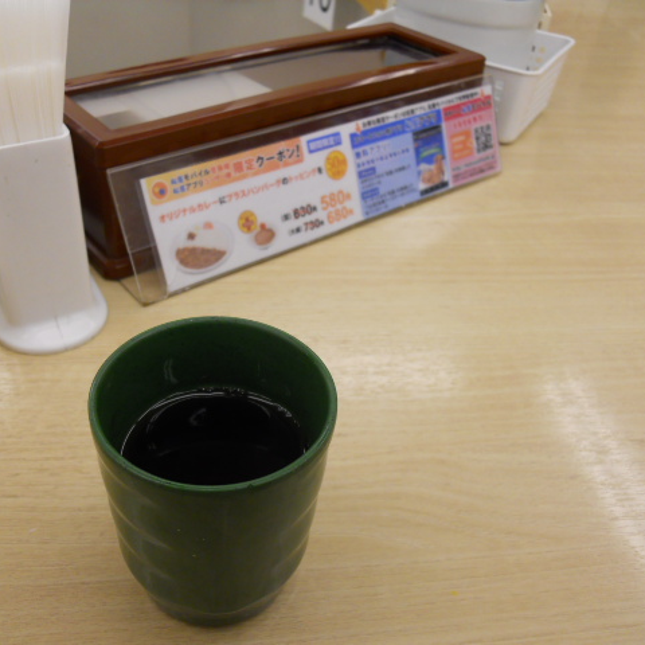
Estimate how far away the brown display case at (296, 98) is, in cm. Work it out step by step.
Edge pixels: (71, 146), (484, 66)
Physical span ~ 29.3 cm
Span in the image = sqrt((484 - 71)**2 + (146 - 66)**2) = 421 px
Focal length ~ 700 px
Distance from the camera = focal length * physical span / span in the image = 700 * 29.3 / 421 = 48.7 cm
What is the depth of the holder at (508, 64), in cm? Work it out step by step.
Edge pixels: (360, 19), (517, 139)
Physical span ~ 17.9 cm
Span in the image = sqrt((517 - 360)**2 + (139 - 19)**2) = 198 px
Distance from the camera = focal length * physical span / span in the image = 700 * 17.9 / 198 = 63.3 cm
